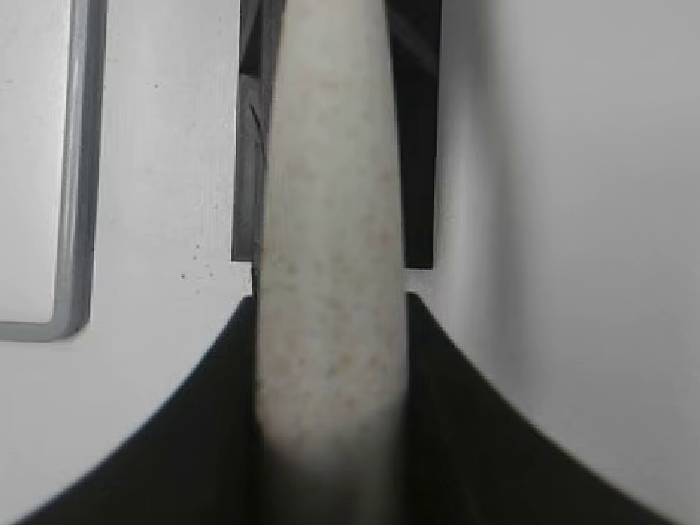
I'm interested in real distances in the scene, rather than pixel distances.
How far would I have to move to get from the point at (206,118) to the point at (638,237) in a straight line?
approx 175 millimeters

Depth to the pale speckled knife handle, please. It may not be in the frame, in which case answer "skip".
Somewhere near 89 millimeters.

